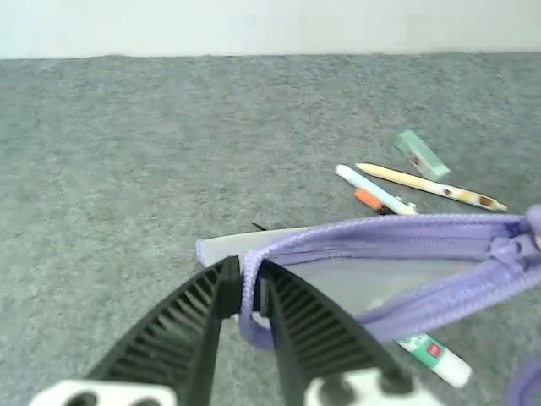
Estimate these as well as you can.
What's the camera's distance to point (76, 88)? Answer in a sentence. Point (76, 88) sits about 36.2 centimetres away.
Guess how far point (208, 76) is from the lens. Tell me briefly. About 38.3 centimetres.
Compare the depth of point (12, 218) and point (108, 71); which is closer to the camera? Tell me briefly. Point (12, 218), by the look of it.
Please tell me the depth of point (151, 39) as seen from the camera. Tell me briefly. About 39.8 centimetres.
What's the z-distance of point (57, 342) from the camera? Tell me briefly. Looks like 26.4 centimetres.
